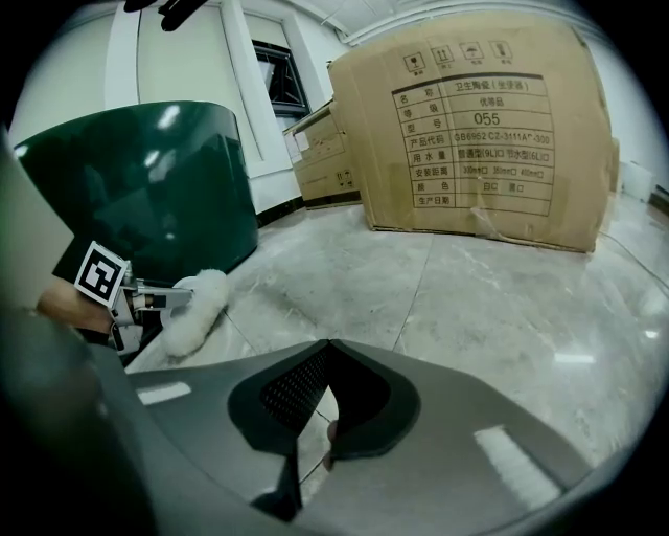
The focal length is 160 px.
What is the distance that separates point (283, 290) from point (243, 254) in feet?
1.00

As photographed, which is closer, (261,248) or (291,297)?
(291,297)

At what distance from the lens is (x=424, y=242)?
30.0 centimetres

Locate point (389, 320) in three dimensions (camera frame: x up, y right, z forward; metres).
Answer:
(-0.070, 0.068, 0.179)

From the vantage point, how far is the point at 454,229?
11.03 inches

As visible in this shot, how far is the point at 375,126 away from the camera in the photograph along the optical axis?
253 mm

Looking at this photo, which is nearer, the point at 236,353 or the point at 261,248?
the point at 236,353

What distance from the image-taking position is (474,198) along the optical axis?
221mm

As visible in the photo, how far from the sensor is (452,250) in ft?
0.82

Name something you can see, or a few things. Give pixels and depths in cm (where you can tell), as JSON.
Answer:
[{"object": "duster", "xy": [197, 298], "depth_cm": 22.7}, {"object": "dark green bathtub", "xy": [147, 179]}]

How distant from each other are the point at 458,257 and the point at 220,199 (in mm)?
595

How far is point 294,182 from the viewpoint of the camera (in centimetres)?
113.6

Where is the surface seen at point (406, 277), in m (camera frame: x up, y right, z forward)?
(-0.023, 0.113, 0.232)

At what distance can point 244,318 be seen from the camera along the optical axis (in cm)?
25.1

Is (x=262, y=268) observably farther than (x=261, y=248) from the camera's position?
No

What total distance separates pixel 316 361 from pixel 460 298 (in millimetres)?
190

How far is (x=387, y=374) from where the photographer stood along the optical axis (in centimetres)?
6.5

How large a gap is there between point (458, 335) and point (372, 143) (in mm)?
362
